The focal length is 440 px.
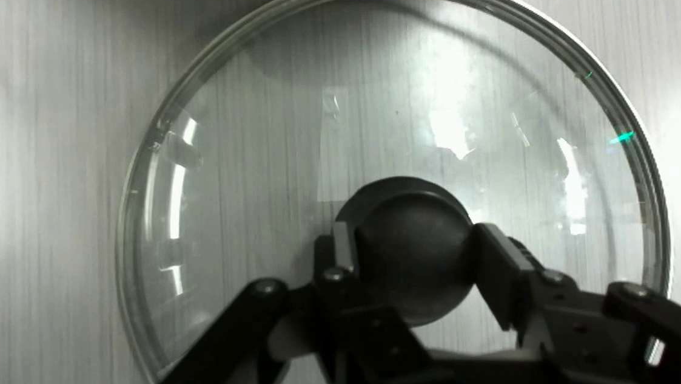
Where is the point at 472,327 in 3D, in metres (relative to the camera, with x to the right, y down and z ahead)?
(0.065, 0.067, 0.221)

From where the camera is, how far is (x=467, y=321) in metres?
0.221

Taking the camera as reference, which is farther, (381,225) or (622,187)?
(622,187)

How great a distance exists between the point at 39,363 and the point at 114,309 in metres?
0.043

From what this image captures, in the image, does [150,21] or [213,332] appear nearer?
[213,332]

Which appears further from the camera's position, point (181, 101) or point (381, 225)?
point (181, 101)

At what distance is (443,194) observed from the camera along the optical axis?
17.2 centimetres

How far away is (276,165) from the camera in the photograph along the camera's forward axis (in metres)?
0.221

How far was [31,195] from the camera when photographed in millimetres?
214

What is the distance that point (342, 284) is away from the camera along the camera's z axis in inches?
4.84

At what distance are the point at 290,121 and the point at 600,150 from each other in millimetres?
160

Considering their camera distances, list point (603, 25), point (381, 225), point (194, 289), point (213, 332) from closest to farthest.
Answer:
1. point (213, 332)
2. point (381, 225)
3. point (194, 289)
4. point (603, 25)

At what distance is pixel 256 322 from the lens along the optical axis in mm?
105

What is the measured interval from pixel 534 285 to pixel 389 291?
51 mm

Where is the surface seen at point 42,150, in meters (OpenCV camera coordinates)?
(-0.146, -0.020, 0.216)

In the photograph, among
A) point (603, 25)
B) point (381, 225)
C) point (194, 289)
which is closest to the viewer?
point (381, 225)

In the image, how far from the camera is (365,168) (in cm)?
22.4

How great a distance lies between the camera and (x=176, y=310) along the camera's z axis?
21.2cm

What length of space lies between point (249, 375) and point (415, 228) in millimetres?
85

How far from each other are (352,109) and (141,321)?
14.6 cm

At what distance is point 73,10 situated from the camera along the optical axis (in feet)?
0.729

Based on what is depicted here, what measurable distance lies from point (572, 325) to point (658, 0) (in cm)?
22.7

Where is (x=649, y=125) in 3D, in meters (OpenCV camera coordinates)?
(0.161, -0.035, 0.237)
